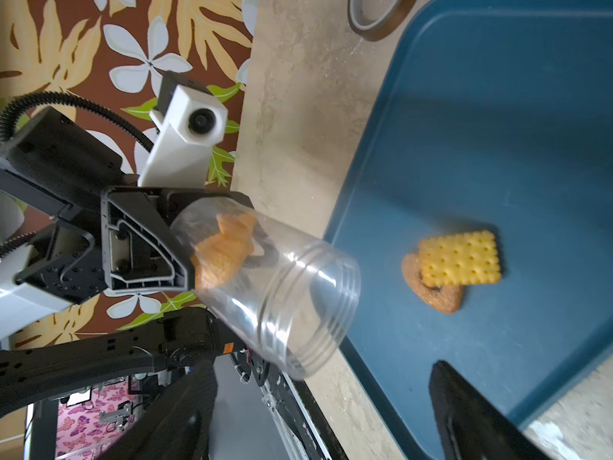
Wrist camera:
1. Find the depth of the yellow ridged rectangle at [457, 259].
(A) 17.1 centimeters (B) 9.4 centimeters
A
2. Of point [564, 296] and point [339, 214], which one is farther from the camera?
(A) point [339, 214] (B) point [564, 296]
A
3. How far off is point [289, 417] from whoever took this picture?
(A) 39.2 centimeters (B) 22.3 centimeters
A
4. What distance separates point [67, 91] from the camera?
(A) 22.9 centimeters (B) 49.2 centimeters
B
5. From this vantage point, how far off is point [263, 363]?
(A) 44.9 centimeters (B) 26.9 centimeters
A
6. Camera distance of point [66, 63]?
(A) 47.8 centimeters (B) 86.9 centimeters (C) 26.3 centimeters
A
7. Report the depth value at point [457, 242].
(A) 17.2 centimeters (B) 8.0 centimeters
A
